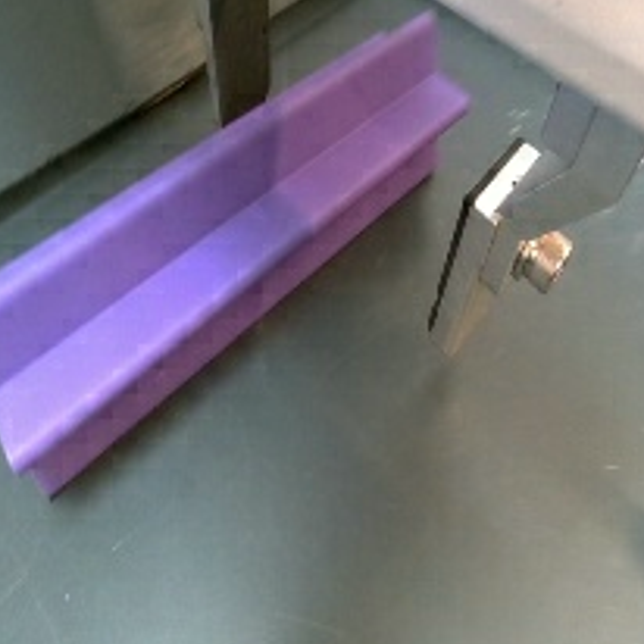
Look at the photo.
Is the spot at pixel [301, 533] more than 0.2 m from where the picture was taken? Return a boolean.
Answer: False
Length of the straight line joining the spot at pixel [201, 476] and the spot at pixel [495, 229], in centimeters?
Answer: Roughly 8.4 cm
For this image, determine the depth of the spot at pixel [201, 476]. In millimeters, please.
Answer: Roughly 125 mm
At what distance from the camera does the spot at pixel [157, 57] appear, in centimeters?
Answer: Roughly 18.8 cm
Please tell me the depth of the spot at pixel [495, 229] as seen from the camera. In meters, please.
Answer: Roughly 0.110 m
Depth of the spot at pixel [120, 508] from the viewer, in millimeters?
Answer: Roughly 120 mm
